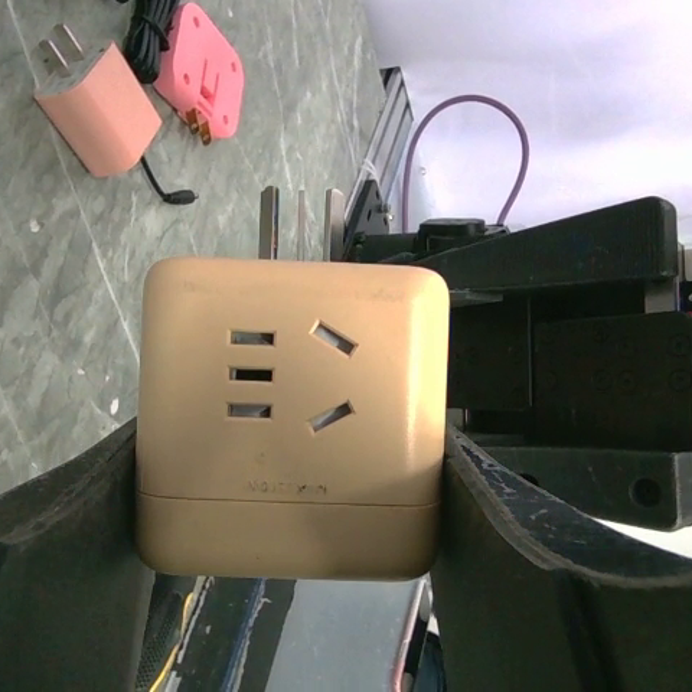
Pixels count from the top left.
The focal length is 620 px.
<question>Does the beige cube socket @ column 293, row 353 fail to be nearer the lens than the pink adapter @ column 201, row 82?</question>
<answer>no</answer>
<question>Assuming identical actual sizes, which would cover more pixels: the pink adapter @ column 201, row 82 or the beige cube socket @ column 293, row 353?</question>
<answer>the beige cube socket</answer>
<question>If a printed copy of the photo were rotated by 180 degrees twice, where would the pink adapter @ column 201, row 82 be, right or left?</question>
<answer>left</answer>
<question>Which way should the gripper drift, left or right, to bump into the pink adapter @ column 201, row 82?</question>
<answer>left</answer>
